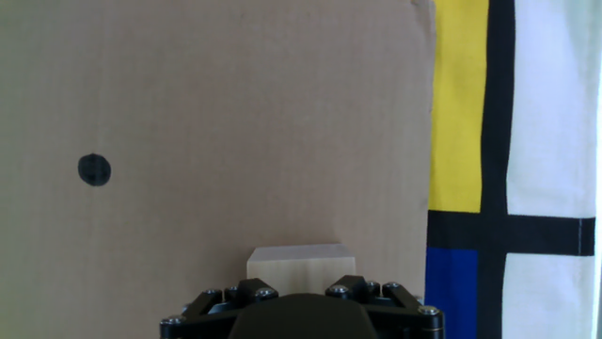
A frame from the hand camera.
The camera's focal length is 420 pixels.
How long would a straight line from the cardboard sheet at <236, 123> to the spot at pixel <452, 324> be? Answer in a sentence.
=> The segment joining the cardboard sheet at <236, 123> and the spot at pixel <452, 324> has a length of 0.209 m.
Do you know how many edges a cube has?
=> A cube has twelve edges.
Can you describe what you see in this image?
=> My gripper is at a pale block on a brown sheet with a black spot, beside a cloth patterned in yellow, blue, white and black.
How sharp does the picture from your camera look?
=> Slightly soft and blurry
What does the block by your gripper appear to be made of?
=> It looks like it's made of wood.
